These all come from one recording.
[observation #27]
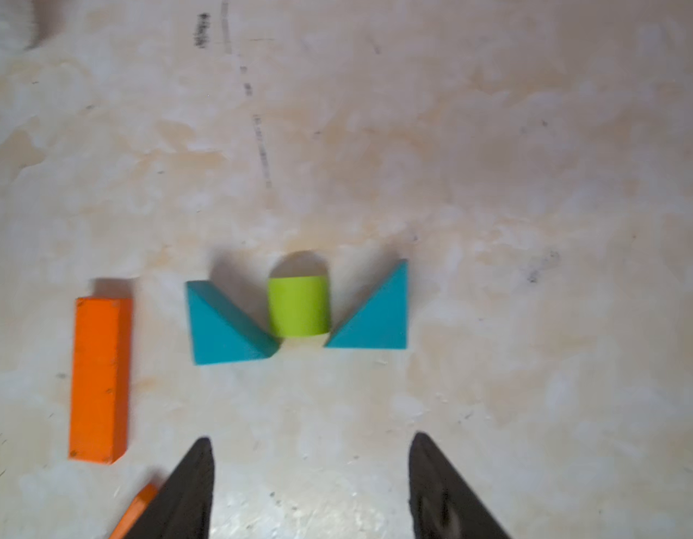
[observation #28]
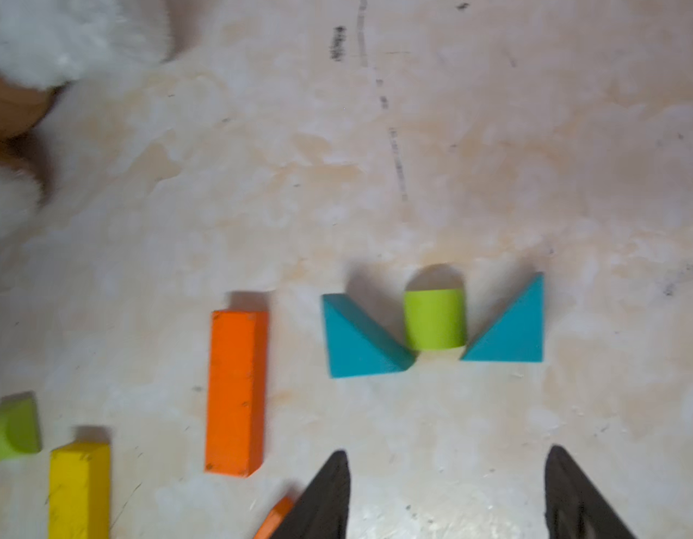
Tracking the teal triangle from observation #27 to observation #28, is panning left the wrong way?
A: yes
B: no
A: yes
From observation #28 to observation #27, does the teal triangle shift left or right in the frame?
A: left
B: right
A: left
